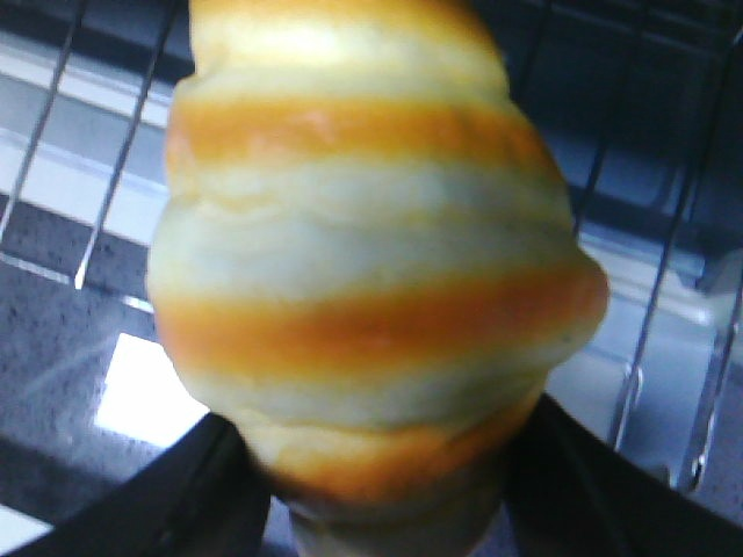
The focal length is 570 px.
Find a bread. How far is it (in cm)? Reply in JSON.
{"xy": [373, 283], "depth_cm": 7.1}
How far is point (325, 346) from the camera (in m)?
0.071
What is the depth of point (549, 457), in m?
0.084
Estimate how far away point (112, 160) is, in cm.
18.5
